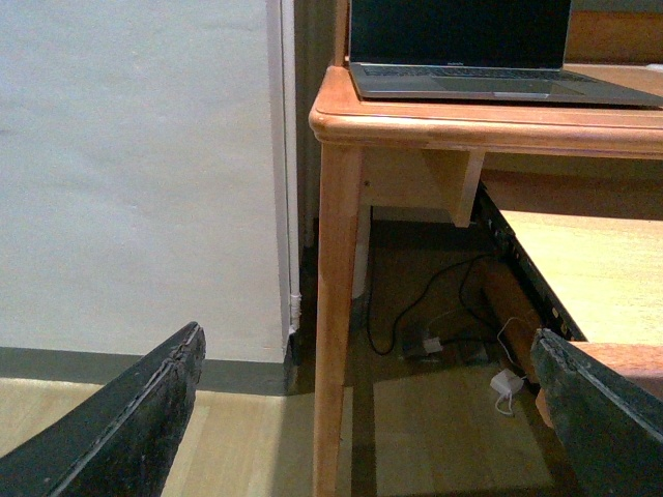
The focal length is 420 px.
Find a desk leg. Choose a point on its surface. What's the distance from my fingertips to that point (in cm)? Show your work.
Where the fingertips would meet: at (367, 341), depth ~ 10.2 cm
Desk leg: at (342, 161), depth ~ 36.3 cm
Ahead = object depth - fingertip depth = 36.3 - 10.2 = 26.1 cm
Right of the fingertips ~ 0.1 cm
Down from the fingertips ~ -10.3 cm
Distance = sqrt(ahead**2 + right**2 + down**2) = sqrt(26.1**2 + 0.1**2 + (-10.3)**2) = 28.1 cm
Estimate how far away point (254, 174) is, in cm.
70.4
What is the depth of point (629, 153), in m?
0.35
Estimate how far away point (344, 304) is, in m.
0.46
